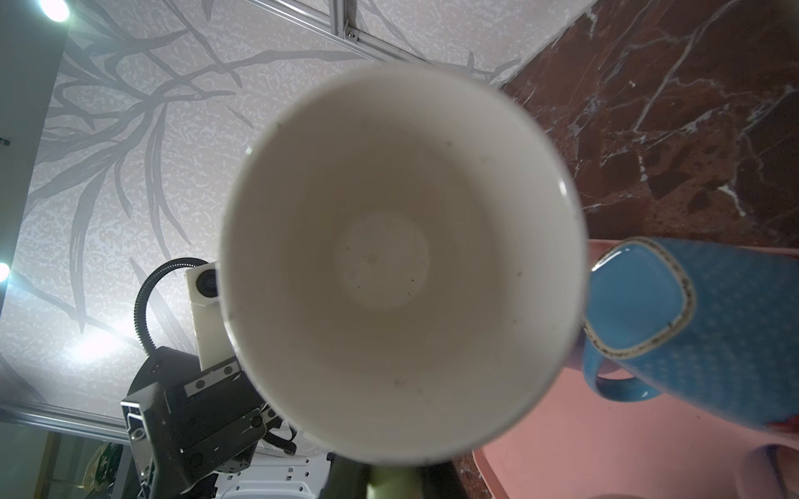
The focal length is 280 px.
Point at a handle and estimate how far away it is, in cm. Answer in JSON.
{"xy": [620, 390], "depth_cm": 19.5}
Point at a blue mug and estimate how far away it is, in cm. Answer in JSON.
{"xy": [692, 309], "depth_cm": 10.8}
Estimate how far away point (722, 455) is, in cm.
15.9
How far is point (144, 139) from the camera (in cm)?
65.2
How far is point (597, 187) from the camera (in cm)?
29.9
